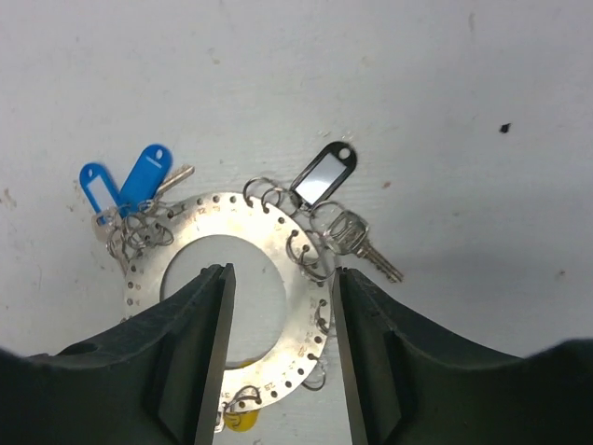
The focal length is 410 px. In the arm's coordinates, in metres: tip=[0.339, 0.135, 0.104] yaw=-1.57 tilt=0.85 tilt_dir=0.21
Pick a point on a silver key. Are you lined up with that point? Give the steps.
Silver key: at (346, 233)
Going straight down, the gripper lands at: (320, 246)
Offset right in the picture ≈ 0.016 m
Offset up in the picture ≈ 0.008 m
Picture right, in the arm's axes = (cos(yaw), sin(yaw)) = (cos(-1.57), sin(-1.57)) = (0.001, -1.000)
Picture up, in the arm's axes = (-sin(yaw), cos(yaw)) = (1.000, 0.001)
Move = offset right × picture right + offset up × picture up = 0.016 × (0.001, -1.000) + 0.008 × (1.000, 0.001) = (0.008, -0.016) m
Goal = tip + move = (0.339, 0.135) + (0.008, -0.016) = (0.347, 0.119) m
Distance to move = √(0.008² + (-0.016)²) = 0.018 m
Lined up (within 0.02 m)? 0.018 < 0.02, so yes
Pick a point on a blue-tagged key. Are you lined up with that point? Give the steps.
Blue-tagged key: at (154, 163)
Going straight down, the gripper lands at: (320, 246)
Offset right in the picture ≈ -0.109 m
Offset up in the picture ≈ 0.052 m
Picture right, in the arm's axes = (cos(yaw), sin(yaw)) = (cos(-1.57), sin(-1.57)) = (0.001, -1.000)
Picture up, in the arm's axes = (-sin(yaw), cos(yaw)) = (1.000, 0.001)
Move = offset right × picture right + offset up × picture up = -0.109 × (0.001, -1.000) + 0.052 × (1.000, 0.001) = (0.052, 0.109) m
Goal = tip + move = (0.339, 0.135) + (0.052, 0.109) = (0.391, 0.244) m
Distance to move = √(0.052² + 0.109²) = 0.121 m
Lined up (within 0.02 m)? 0.121 ≥ 0.02, so no
